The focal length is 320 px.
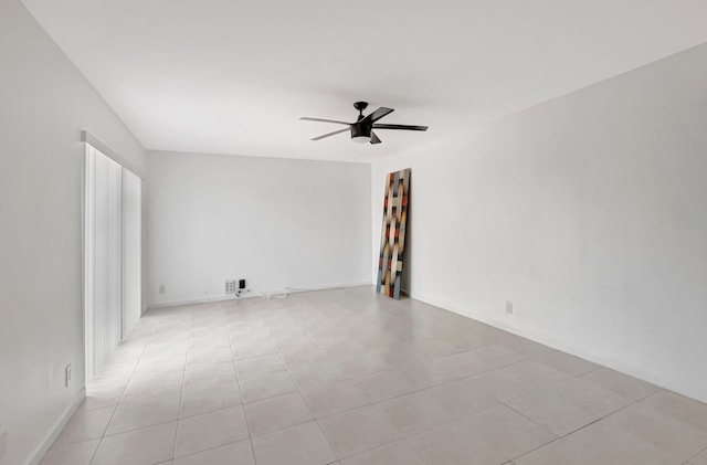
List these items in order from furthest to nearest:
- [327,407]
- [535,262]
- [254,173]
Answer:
[254,173], [535,262], [327,407]

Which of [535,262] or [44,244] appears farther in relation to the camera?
[535,262]

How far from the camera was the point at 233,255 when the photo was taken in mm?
5477

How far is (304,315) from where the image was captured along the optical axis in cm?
455

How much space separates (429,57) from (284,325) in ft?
11.1

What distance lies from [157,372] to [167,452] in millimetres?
1209

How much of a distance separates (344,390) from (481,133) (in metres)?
3.39

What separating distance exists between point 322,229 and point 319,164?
1.25 m

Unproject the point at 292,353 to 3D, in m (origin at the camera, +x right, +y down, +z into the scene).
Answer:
(-0.62, 1.22, 3.22)

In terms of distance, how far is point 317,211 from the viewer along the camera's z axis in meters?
6.10

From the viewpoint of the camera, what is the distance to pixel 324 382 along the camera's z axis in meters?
2.63

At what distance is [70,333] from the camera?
2.21 meters

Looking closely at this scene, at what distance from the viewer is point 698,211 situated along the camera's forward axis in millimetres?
2303

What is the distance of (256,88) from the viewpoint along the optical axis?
2840 millimetres

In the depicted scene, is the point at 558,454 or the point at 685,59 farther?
the point at 685,59

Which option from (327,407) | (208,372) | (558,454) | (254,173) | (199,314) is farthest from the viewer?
(254,173)

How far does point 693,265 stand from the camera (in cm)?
234

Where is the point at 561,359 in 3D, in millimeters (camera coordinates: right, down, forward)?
(1955, 1192, 3004)

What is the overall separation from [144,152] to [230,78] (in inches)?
120

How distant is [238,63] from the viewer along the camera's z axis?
2.40 metres

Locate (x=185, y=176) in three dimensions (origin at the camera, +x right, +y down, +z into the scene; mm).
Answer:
(-2714, -908, 5156)

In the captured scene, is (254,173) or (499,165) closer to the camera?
(499,165)

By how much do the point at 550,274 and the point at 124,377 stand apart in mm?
4119
